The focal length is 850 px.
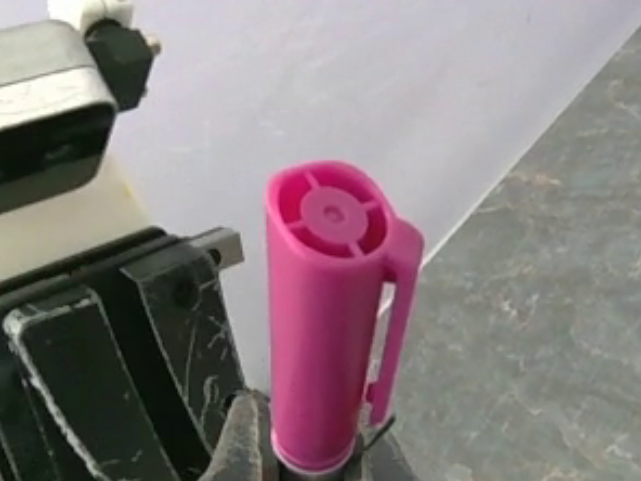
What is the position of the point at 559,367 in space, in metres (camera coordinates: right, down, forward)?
(0.160, 0.085, 0.559)

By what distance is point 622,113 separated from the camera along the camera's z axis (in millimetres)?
675

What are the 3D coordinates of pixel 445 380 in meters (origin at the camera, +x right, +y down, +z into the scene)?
(0.095, 0.107, 0.638)

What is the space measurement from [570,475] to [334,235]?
46.8cm

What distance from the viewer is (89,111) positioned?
184mm

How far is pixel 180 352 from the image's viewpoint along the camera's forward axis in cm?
20.6

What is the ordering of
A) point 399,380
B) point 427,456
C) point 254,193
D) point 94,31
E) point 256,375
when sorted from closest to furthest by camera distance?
point 94,31
point 427,456
point 399,380
point 254,193
point 256,375

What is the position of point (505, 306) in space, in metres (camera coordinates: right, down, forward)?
(0.140, 0.050, 0.638)

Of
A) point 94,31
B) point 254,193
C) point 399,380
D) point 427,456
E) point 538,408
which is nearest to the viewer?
point 94,31

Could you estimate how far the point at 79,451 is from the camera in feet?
0.64

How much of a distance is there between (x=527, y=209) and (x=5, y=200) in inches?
21.51

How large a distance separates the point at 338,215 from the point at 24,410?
14.7cm

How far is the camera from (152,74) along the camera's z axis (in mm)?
706

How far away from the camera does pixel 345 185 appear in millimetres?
84

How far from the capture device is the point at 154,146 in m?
0.73

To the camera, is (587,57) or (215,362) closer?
(215,362)

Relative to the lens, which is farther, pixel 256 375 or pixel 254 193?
pixel 256 375

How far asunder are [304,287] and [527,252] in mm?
597

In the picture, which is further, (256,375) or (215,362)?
(256,375)

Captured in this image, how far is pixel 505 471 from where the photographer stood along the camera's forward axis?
0.54m

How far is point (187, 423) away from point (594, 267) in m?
0.44

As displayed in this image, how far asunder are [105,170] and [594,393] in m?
0.40

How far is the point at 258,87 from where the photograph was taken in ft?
2.41
